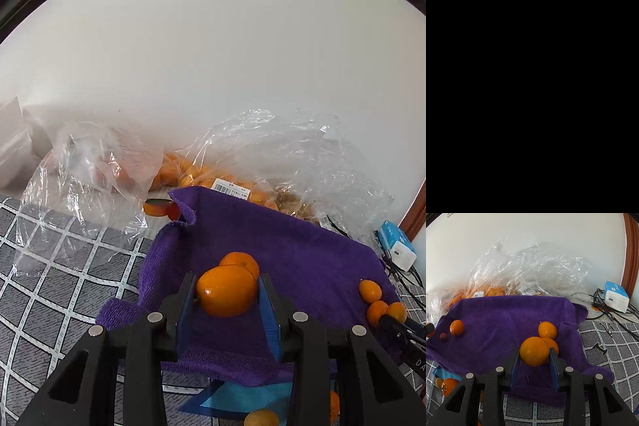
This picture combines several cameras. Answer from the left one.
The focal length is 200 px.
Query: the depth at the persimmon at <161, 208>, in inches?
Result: 10.6 inches.
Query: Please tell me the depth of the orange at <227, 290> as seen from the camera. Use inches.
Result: 3.9 inches.
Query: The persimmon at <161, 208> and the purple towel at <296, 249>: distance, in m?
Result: 0.196 meters.
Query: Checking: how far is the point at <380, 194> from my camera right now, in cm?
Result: 30.0 centimeters.
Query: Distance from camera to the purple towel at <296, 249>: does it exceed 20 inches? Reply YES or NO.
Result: NO.
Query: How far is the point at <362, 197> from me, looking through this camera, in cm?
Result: 32.9 centimeters.
